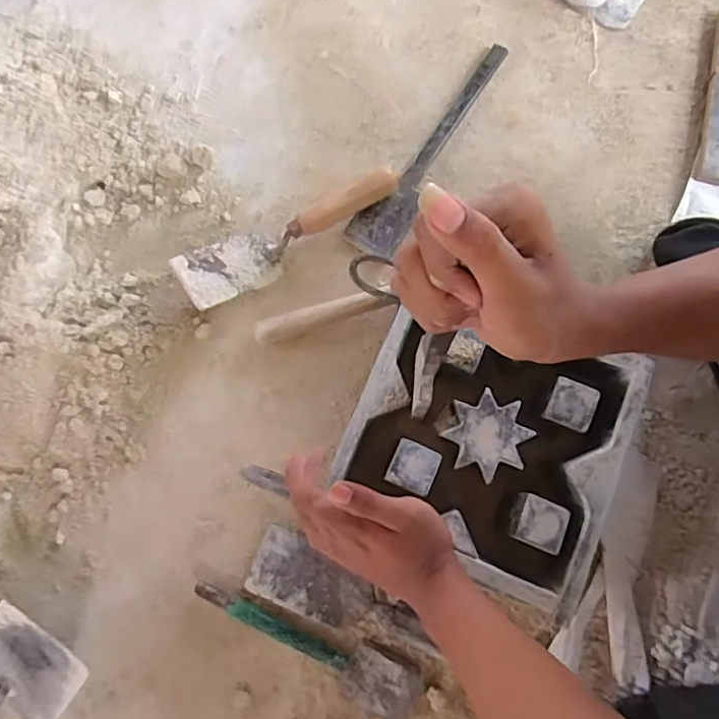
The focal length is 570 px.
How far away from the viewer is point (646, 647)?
56.6 cm

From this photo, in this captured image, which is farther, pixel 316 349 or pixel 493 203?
pixel 316 349

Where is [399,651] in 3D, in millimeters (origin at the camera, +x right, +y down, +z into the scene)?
(42, 294, 590)

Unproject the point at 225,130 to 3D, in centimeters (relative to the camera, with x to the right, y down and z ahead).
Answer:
(-16.8, -29.1, 72.2)

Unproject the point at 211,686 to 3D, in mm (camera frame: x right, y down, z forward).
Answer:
(-147, 328, 603)

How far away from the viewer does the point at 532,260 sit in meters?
0.25

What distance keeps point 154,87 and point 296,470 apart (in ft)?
1.86

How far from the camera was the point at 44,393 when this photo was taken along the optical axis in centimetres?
63.2

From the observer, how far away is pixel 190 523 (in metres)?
0.63

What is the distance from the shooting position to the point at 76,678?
566 mm

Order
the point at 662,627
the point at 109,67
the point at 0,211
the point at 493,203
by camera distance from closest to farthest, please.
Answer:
the point at 493,203 → the point at 662,627 → the point at 0,211 → the point at 109,67

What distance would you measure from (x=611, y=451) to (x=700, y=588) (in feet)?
0.73

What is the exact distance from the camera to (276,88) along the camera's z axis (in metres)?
0.73

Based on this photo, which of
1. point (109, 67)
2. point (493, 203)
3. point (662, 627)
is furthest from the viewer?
point (109, 67)

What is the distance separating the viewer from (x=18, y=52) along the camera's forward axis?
75.6cm

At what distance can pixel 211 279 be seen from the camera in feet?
2.09

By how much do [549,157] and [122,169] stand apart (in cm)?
52.3

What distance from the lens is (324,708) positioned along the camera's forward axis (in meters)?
0.59

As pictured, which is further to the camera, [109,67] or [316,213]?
[109,67]

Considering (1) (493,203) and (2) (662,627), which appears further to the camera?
(2) (662,627)

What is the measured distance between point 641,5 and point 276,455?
2.393ft

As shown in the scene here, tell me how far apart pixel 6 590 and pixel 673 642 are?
68.9 cm

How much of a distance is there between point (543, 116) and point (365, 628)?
0.63 metres
